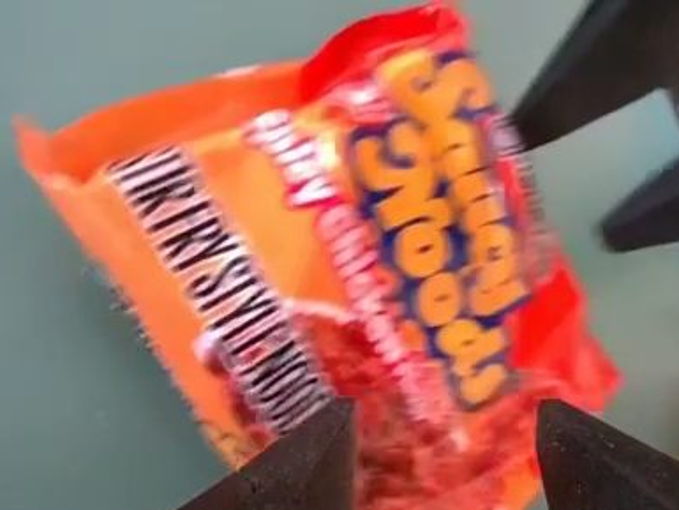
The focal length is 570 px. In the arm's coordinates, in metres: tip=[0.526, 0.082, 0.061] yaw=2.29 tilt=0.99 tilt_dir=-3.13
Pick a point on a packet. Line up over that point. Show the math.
Packet: pixel (358, 300)
Spot straight below the gripper: (367, 436)
Error right in the image ≈ -0.010 m
Error up in the image ≈ 0.027 m
Image right, in the arm's axes = (cos(yaw), sin(yaw)) = (cos(2.29), sin(2.29)) = (-0.659, 0.752)
Image up, in the arm's axes = (-sin(yaw), cos(yaw)) = (-0.752, -0.659)
Move = error right × image right + error up × image up = -0.010 × (-0.659, 0.752) + 0.027 × (-0.752, -0.659) = (-0.014, -0.025) m
Goal = tip + move = (0.526, 0.082) + (-0.014, -0.025) = (0.512, 0.057) m
Distance to move = √((-0.014)² + (-0.025)²) = 0.029 m
Lined up already (within 0.02 m)? 0.029 ≥ 0.02, so no
